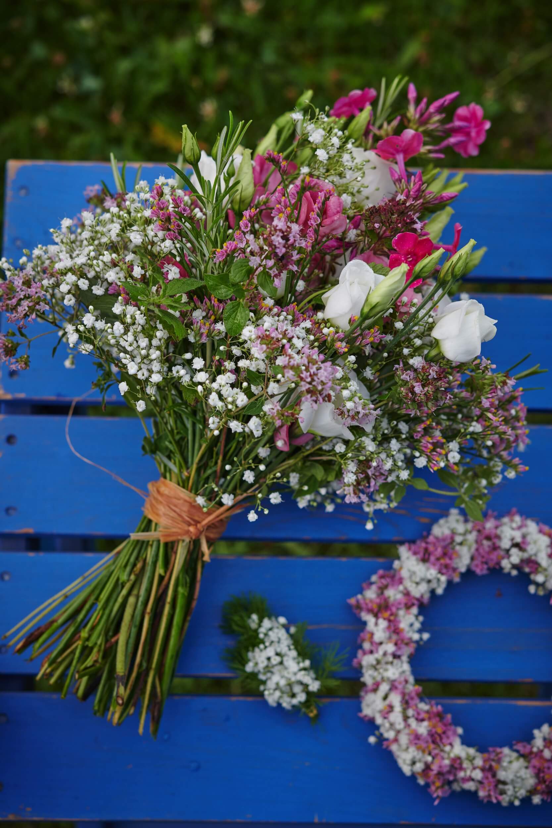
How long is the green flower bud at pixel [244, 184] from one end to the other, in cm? My estimate is 3.8 cm.
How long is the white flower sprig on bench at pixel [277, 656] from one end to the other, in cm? My estimate is 10.4 cm.
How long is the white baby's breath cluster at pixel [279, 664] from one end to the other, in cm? My estimate is 7.8 cm.
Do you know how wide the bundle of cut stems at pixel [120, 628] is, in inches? The bundle of cut stems at pixel [120, 628]: about 3.8 in.
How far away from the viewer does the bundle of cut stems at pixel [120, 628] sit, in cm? Roughly 60.8 cm.
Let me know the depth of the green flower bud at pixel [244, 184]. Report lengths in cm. 51.4 cm.
